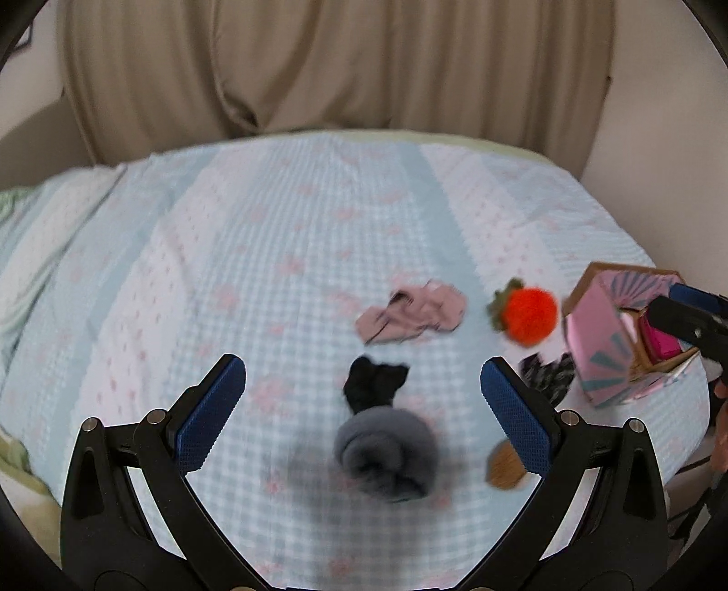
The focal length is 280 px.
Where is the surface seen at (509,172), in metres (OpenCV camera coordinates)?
(0.390, -0.288, 0.644)

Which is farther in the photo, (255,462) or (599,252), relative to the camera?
(599,252)

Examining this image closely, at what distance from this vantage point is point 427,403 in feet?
0.890

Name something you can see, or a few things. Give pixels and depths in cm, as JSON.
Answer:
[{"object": "grey roll", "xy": [387, 453], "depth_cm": 17.6}, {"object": "pink garment", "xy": [412, 312], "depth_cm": 32.2}, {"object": "light blue checked cover", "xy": [273, 255], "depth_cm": 41.1}, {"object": "orange plush fruit", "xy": [530, 314], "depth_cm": 29.4}, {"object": "black cloth", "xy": [373, 387], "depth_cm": 25.9}]

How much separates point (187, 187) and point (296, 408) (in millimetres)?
582

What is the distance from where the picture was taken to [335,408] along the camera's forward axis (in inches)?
10.39

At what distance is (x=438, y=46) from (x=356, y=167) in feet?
1.769

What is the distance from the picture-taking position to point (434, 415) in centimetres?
26.3

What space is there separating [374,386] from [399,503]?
0.123 m

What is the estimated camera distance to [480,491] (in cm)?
20.1

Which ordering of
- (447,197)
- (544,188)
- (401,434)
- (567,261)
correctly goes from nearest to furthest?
1. (401,434)
2. (567,261)
3. (447,197)
4. (544,188)

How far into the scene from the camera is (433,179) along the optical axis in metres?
0.584

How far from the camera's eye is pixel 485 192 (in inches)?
22.13

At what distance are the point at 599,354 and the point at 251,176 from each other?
0.723 metres

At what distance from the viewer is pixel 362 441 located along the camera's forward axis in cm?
18.0

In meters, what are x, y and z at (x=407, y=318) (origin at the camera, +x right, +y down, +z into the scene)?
(0.050, 0.046, 0.320)

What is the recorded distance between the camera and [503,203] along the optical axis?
539mm

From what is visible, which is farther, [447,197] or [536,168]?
[536,168]
